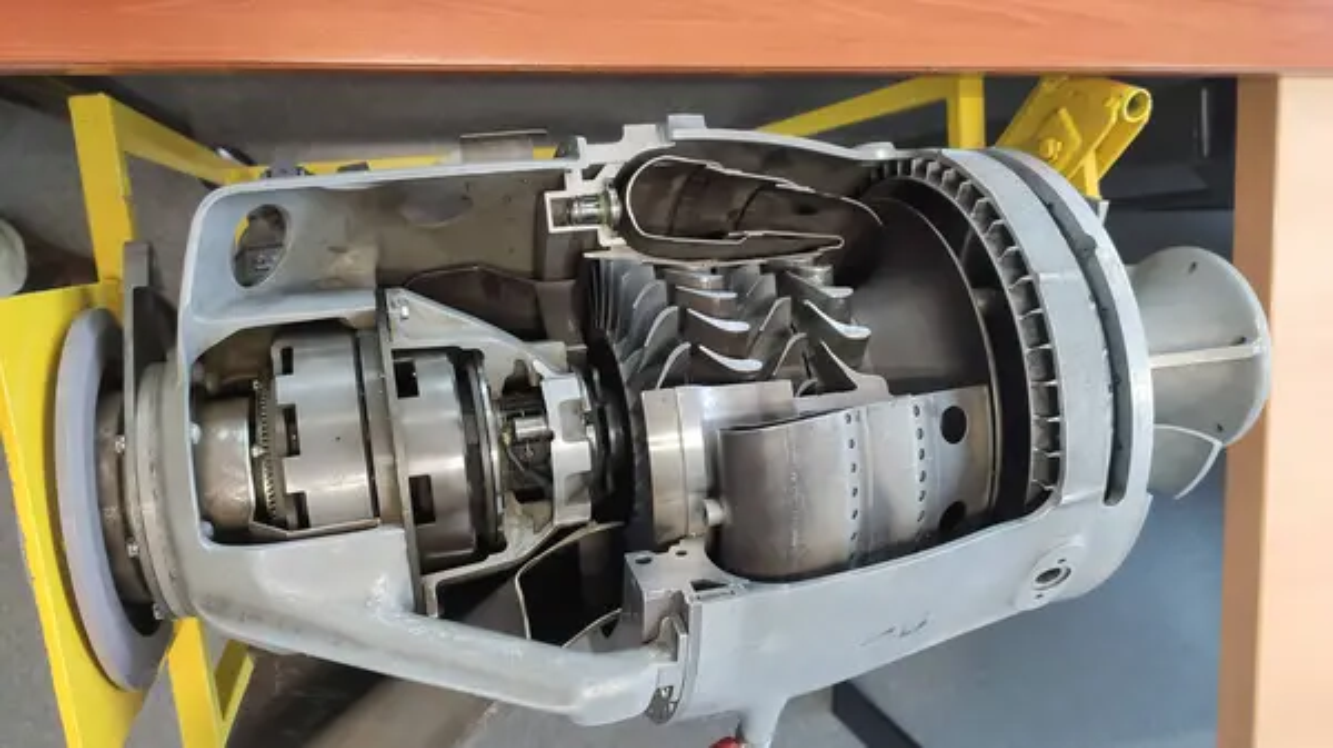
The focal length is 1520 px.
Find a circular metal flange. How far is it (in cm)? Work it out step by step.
Pixel: (83, 504)
Edges: (74, 322), (123, 686)
Span in pixels = sqrt((123 - 74)**2 + (686 - 322)**2) = 367 px
Physical span ~ 25.7 cm
Depth = focal length * physical span / span in pixels = 1520 * 25.7 / 367 = 106.4 cm
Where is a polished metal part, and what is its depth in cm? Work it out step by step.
Pixel: (852, 482)
Edges: (723, 522), (991, 445)
Span in pixels = sqrt((991 - 723)**2 + (522 - 445)**2) = 279 px
Physical span ~ 20.4 cm
Depth = focal length * physical span / span in pixels = 1520 * 20.4 / 279 = 111.1 cm
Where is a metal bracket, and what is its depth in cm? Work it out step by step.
Pixel: (1078, 125)
Edges: (996, 143), (1151, 112)
Span in pixels = sqrt((1151 - 996)**2 + (143 - 112)**2) = 158 px
Physical span ~ 15.0 cm
Depth = focal length * physical span / span in pixels = 1520 * 15.0 / 158 = 144.3 cm
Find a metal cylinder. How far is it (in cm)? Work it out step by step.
Pixel: (436, 460)
Edges: (425, 354), (447, 562)
Span in pixels = sqrt((447 - 425)**2 + (562 - 354)**2) = 209 px
Physical span ~ 14.9 cm
Depth = focal length * physical span / span in pixels = 1520 * 14.9 / 209 = 108.4 cm
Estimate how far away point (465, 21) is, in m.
1.204
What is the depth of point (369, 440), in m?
1.062
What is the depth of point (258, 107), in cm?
172.2
